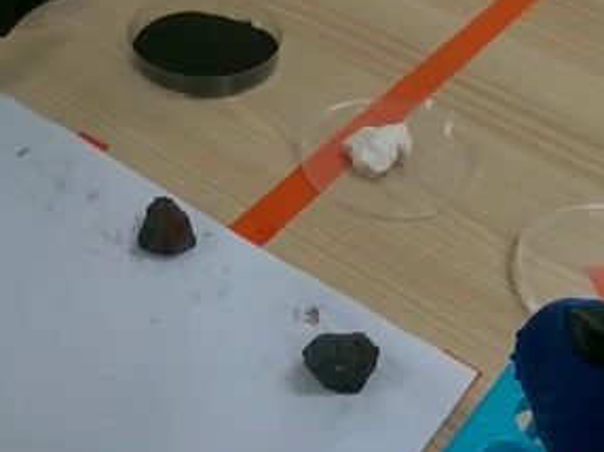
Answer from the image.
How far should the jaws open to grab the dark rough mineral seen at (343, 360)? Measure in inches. ~1.0 inches
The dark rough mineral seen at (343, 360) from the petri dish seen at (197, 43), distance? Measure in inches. ~9.5 inches
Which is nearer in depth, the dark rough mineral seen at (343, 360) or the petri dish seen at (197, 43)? the dark rough mineral
